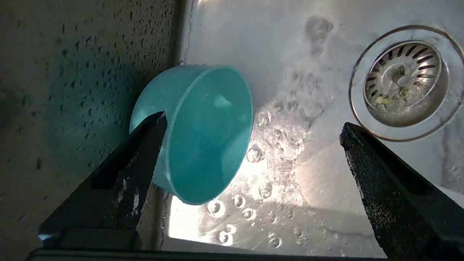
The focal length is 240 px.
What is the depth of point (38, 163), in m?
0.10
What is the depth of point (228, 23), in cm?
23.7
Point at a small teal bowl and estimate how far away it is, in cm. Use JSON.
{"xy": [200, 93], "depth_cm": 23.1}
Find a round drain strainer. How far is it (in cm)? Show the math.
Position in the image: (403, 76)
Edges: (401, 43), (404, 125)
Size in pixels = sqrt((404 - 401)^2 + (125 - 43)^2) = 82 px
True size ≈ 8.7 cm
Distance = focal length * true size / size in pixels = 240 * 8.7 / 82 = 25.5 cm
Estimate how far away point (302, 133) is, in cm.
25.6
